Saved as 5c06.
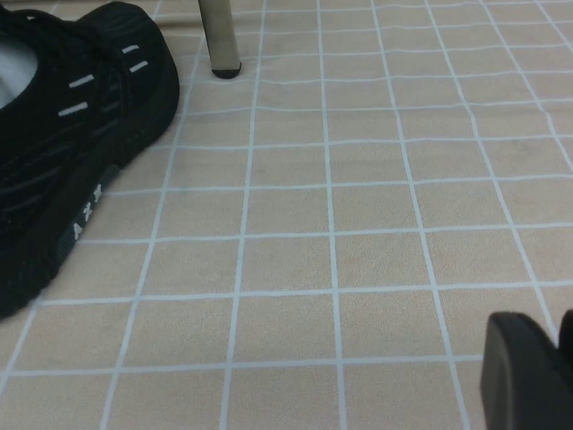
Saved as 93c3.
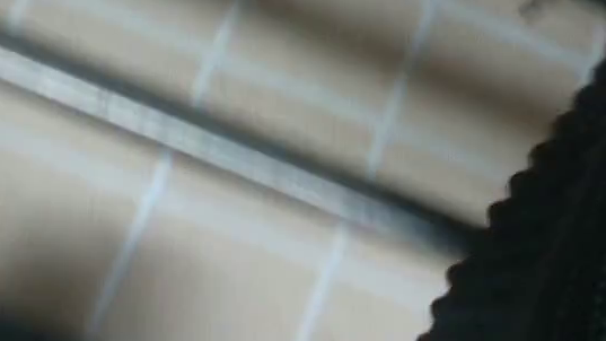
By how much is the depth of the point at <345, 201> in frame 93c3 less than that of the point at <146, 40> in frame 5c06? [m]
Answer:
0.124
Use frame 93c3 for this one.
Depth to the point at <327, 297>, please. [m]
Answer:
0.263
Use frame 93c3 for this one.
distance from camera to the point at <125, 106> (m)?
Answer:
0.260
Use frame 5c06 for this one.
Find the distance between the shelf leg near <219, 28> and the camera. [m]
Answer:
0.406
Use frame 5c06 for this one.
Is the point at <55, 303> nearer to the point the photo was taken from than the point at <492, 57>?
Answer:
Yep
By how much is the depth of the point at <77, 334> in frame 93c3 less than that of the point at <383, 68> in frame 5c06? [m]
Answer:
0.183
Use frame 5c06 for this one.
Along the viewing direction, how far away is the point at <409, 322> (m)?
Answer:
0.267
